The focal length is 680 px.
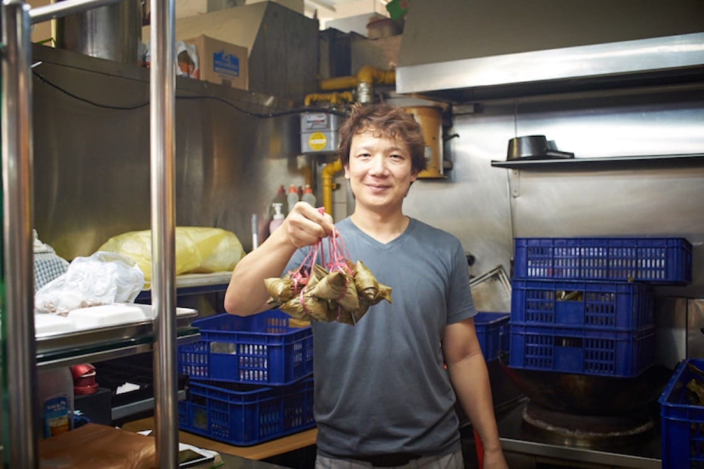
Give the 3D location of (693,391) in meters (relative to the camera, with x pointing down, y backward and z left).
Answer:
(0.52, -2.25, -1.12)

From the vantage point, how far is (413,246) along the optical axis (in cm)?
190

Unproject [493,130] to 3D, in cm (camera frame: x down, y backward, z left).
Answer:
(-57, -374, -77)

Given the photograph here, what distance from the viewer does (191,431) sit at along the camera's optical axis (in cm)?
266

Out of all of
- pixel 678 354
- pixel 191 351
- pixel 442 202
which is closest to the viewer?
pixel 191 351

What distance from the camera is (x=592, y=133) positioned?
11.5ft

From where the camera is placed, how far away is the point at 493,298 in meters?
3.73

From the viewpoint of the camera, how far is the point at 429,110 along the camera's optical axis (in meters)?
3.64

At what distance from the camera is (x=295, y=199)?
3.95 meters

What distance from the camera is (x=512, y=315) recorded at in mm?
2893

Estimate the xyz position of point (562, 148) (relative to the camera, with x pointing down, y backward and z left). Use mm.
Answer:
(-450, -3562, -1094)

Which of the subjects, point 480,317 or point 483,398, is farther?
point 480,317

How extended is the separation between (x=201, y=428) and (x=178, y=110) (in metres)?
1.53

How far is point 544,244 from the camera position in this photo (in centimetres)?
301

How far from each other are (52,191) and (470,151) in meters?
2.17

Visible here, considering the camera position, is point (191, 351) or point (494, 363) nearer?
point (191, 351)

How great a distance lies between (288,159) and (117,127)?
1.23m

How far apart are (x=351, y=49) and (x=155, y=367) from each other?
3.59 m

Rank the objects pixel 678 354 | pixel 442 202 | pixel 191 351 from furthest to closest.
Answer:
pixel 442 202, pixel 678 354, pixel 191 351

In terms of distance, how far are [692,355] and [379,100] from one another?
215cm

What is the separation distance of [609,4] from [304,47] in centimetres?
192

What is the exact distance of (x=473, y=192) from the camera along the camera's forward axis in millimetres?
3818
